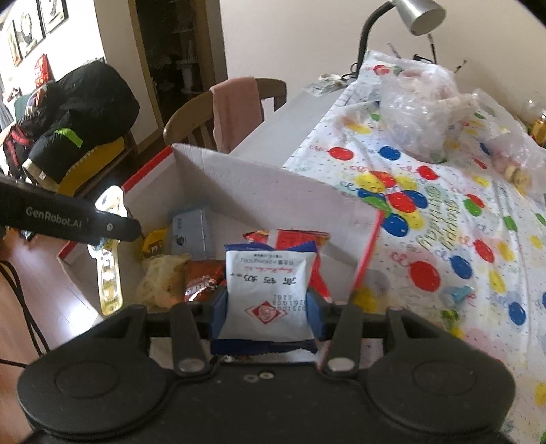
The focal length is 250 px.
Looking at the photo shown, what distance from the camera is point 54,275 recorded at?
116.9 centimetres

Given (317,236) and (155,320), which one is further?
(317,236)

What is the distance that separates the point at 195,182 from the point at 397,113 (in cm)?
40.3

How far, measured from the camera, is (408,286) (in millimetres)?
285

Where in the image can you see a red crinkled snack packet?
(293,239)

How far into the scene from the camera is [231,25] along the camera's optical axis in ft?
2.729

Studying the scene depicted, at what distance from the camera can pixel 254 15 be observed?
29.96 inches

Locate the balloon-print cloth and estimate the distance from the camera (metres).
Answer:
(460, 239), 0.321 metres

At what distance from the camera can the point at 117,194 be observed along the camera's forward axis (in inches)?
7.84

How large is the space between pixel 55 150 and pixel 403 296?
1664 mm

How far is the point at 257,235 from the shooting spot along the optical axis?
278 millimetres

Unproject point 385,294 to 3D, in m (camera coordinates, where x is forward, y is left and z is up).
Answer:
(0.281, -0.144, -0.075)

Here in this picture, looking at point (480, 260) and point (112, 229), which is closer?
point (112, 229)

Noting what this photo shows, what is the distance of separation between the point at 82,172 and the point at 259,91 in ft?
4.353

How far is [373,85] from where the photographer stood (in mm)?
642

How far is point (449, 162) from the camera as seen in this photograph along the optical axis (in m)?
0.440

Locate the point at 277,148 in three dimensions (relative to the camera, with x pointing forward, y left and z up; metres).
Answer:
(0.477, -0.020, 0.162)

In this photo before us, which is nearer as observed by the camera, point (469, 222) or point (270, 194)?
point (270, 194)

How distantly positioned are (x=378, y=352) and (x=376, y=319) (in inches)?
7.23
